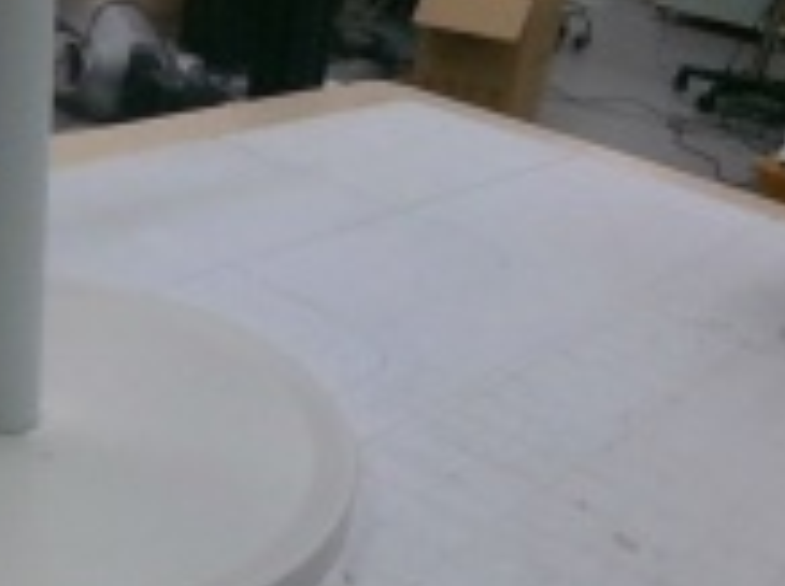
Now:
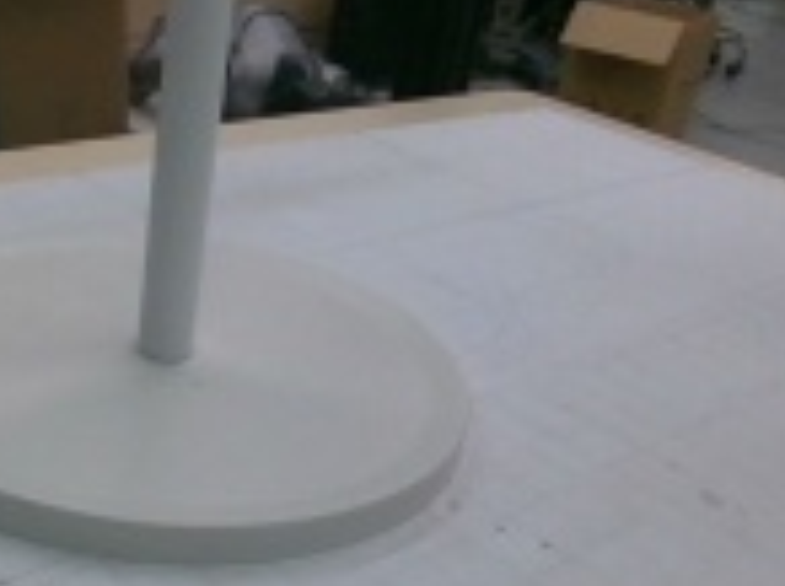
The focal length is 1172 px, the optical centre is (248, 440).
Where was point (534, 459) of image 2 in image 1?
[432, 512]
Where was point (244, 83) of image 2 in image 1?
[98, 77]
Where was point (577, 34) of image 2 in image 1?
[429, 13]
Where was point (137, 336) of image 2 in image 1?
out of view
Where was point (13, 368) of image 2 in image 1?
out of view
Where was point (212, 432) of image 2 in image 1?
[66, 519]
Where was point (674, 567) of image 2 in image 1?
out of view
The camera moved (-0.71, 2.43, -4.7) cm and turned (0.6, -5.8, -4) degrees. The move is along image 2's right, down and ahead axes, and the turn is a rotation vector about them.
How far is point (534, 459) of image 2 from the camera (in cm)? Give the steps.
In image 1: (432, 512)
Lens distortion: small
Without the rotation = (432, 512) rotated by (-0.6, 5.8, 4) degrees = (550, 543)
Shift in y = 543 - 459 = 84 px
Pixels from centre = 543 - 440 = 103 px
Depth = (focal length * move down - pixels from centre * move ahead) / shift = (1172 * 2.43 - 103 * (-4.7)) / 84 = (2847.96 - (-484.1)) / 84 = 3332.06 / 84 = 39.7 cm
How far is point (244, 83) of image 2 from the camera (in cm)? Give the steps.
In image 1: (98, 77)
Lens distortion: small
Without the rotation = (98, 77) rotated by (-0.6, 5.8, 4) degrees = (243, 87)
Shift in y = 87 - 83 = 4 px, too small to triangulate
Depth ≈ 263.2 cm
